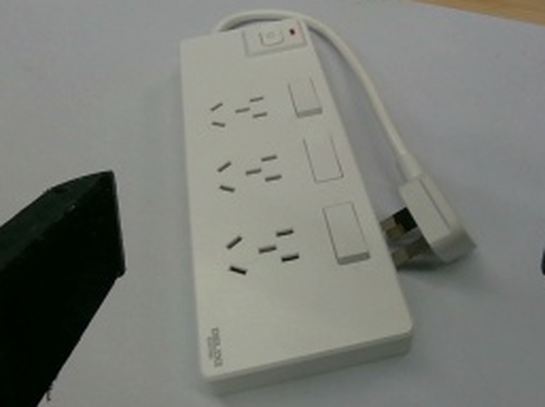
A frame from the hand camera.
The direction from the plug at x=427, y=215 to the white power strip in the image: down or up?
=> down
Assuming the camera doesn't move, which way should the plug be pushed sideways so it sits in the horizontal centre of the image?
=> left
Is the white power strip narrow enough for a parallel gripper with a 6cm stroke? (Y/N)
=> N.
